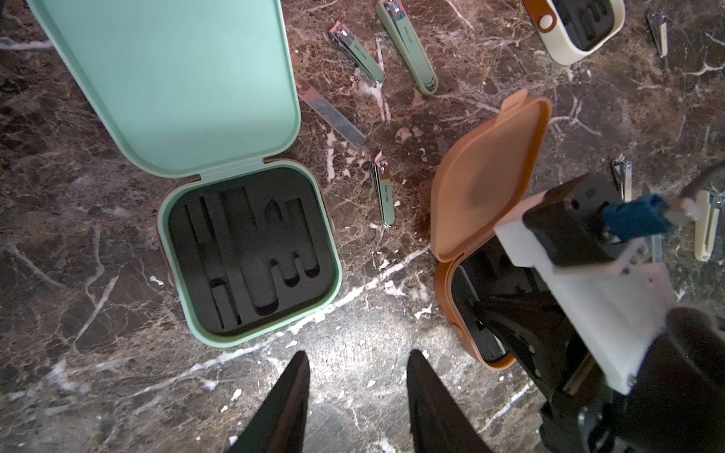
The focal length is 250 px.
- depth at the file located at column 331, row 113: 21.4 centimeters
- viewer distance to the surface at column 146, row 375: 17.3 centimeters
- estimated depth of the surface at column 130, row 154: 14.8 centimeters
- the surface at column 582, row 245 to the surface at column 134, row 54 straight line: 23.3 centimeters
